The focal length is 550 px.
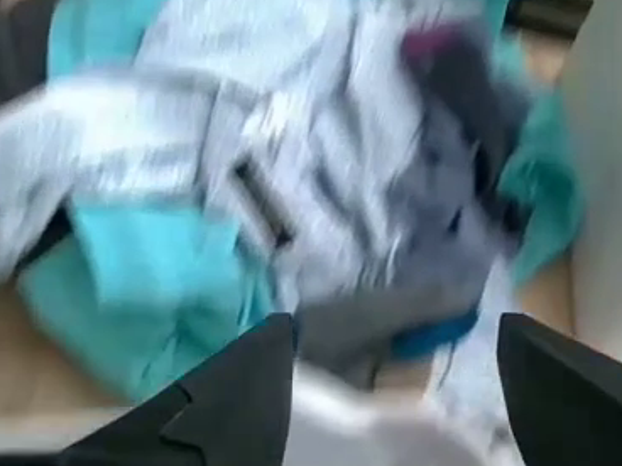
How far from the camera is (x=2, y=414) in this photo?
0.307 metres

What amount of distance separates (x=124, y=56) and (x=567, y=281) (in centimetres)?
36.3

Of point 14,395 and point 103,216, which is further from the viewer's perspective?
point 14,395

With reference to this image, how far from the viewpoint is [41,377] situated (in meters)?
0.320

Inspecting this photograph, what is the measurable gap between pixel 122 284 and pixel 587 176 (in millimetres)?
371

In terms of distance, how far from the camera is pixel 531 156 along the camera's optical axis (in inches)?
16.55

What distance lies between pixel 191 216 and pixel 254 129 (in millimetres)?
56

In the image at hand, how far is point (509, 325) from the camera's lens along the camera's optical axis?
97 mm

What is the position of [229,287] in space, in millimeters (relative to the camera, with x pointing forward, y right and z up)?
(262, -39, -27)

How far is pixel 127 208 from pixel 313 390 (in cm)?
15.8

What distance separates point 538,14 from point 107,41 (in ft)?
1.549

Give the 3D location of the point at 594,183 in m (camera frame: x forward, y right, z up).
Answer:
(0.419, 0.226, 0.040)

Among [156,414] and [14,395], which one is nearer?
[156,414]

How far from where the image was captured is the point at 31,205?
0.244m

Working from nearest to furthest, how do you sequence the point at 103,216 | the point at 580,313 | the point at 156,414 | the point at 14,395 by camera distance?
the point at 156,414
the point at 103,216
the point at 14,395
the point at 580,313

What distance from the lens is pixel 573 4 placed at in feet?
1.966

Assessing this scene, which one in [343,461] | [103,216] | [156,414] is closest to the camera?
[156,414]

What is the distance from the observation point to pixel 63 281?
25.9cm

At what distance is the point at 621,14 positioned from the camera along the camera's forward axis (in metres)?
0.428

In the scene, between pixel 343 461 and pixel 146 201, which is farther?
pixel 146 201

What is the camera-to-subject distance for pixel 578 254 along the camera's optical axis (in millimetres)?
420

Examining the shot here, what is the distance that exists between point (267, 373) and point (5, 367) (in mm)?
296

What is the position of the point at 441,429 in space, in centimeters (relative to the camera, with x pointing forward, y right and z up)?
(12.9, 3.2, -4.8)
